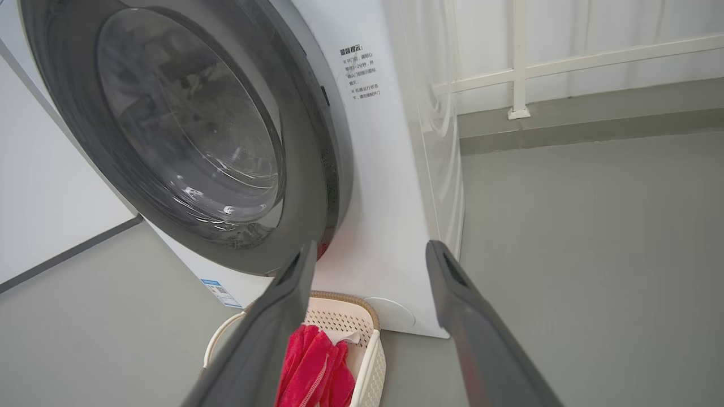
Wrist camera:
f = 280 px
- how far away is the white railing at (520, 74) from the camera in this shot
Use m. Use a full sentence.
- The estimated depth of the white railing at (520, 74) from the camera is 0.922 m.
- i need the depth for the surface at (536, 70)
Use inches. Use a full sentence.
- The camera sees the surface at (536, 70) at a depth of 35.6 in.
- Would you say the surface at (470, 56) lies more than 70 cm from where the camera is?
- Yep.
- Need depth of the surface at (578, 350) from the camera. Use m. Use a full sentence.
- The estimated depth of the surface at (578, 350) from the camera is 0.430 m.
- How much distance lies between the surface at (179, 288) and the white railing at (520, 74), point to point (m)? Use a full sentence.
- The 3D distance between the surface at (179, 288) and the white railing at (520, 74) comes to 1.319 m.
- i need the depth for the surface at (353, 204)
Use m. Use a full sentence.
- From where the picture was taken, the surface at (353, 204) is about 0.363 m away.
